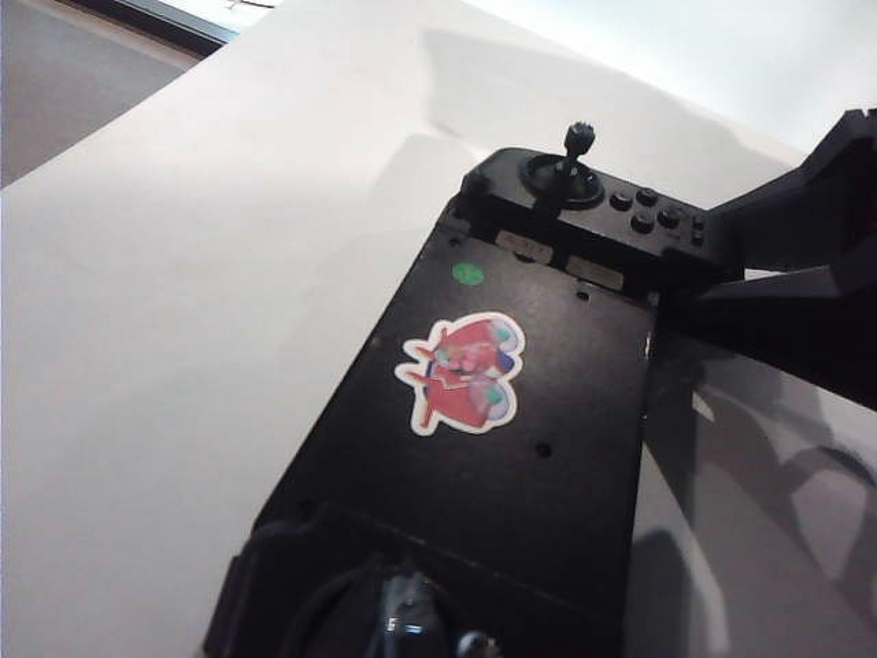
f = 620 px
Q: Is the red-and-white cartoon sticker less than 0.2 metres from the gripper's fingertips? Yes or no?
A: yes
